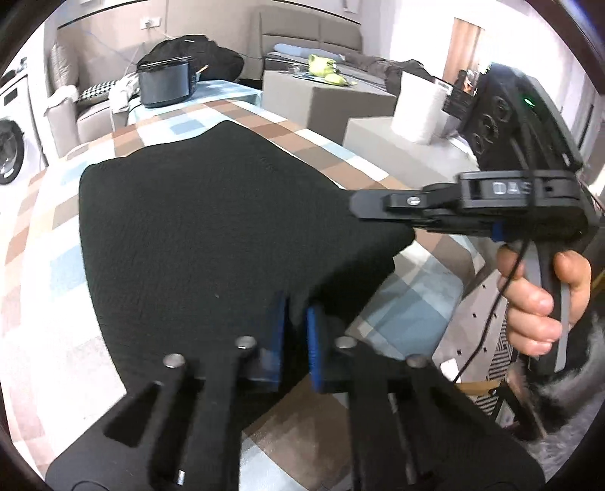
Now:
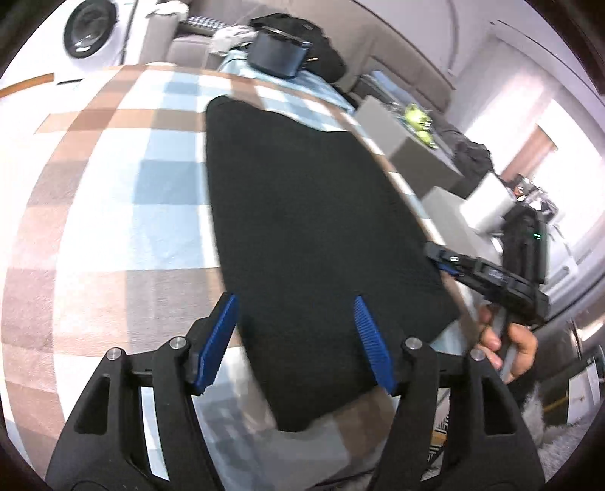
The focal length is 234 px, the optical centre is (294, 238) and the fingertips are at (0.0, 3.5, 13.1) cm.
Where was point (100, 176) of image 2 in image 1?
[32, 290]
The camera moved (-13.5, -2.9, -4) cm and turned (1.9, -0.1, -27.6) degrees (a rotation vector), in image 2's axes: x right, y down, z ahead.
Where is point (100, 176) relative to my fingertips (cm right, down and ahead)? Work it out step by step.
In image 1: (32, 290)
Lens distortion: too large to triangulate
Depth by eye ≈ 19.1 cm
Right of the camera ≈ -22.3 cm
Down from the camera ≈ -7.0 cm
From the fingertips = (right, down, depth) - fingertips = (-22.3, -7.0, 19.1) - (0.0, 3.5, 13.1) = (-22.3, -10.5, 6.0) cm
Between the fingers? no
